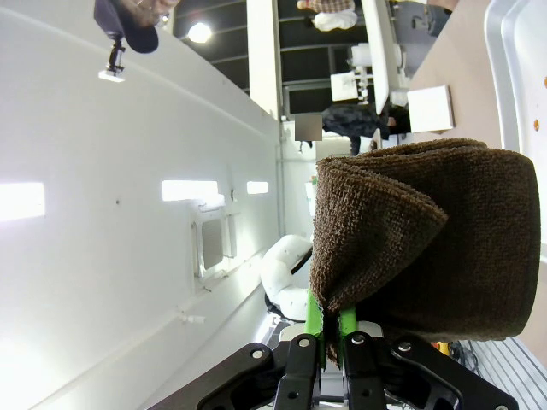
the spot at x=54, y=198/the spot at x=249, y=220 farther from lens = spot at x=249, y=220
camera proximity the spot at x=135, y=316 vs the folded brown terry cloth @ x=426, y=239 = folded brown terry cloth @ x=426, y=239
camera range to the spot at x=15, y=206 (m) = 1.21
